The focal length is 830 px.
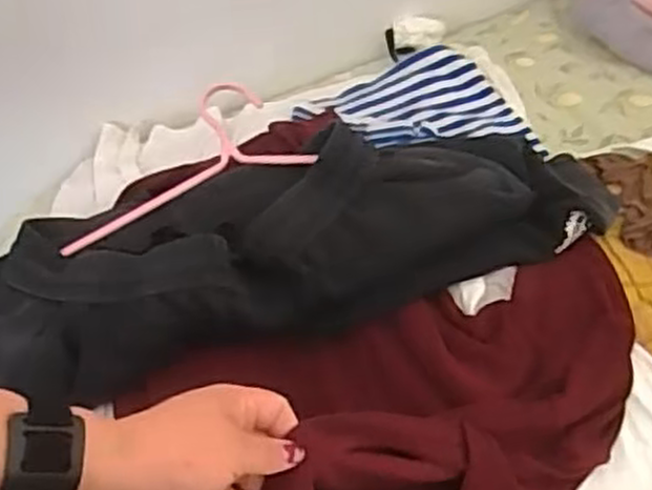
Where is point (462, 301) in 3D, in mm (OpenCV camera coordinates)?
(116, 48, 701)

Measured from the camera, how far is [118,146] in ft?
2.923

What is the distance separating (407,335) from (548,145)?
273 millimetres

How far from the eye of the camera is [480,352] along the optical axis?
2.245ft

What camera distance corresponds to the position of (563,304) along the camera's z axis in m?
0.685

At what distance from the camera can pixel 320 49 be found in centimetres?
92.3

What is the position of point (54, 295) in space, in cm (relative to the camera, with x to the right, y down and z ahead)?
(-22.7, 4.2, 69.6)

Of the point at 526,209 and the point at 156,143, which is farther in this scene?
the point at 156,143

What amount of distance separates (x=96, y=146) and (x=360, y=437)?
0.514 m

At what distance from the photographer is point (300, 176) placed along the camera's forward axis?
753mm

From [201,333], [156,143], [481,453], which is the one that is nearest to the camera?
[481,453]

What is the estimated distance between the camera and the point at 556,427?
2.054 feet

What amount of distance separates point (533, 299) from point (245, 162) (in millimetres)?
296

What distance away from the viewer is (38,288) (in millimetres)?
710

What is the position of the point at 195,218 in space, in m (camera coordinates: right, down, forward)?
(-0.116, -0.024, 0.744)

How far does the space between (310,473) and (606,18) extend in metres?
0.631

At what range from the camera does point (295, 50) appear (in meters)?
0.914

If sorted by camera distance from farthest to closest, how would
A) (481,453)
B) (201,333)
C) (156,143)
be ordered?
(156,143) → (201,333) → (481,453)

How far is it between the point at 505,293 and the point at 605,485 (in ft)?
0.575

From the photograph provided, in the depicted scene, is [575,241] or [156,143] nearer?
[575,241]

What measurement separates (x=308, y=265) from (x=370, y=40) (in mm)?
353

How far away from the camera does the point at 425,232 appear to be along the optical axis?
0.713 meters
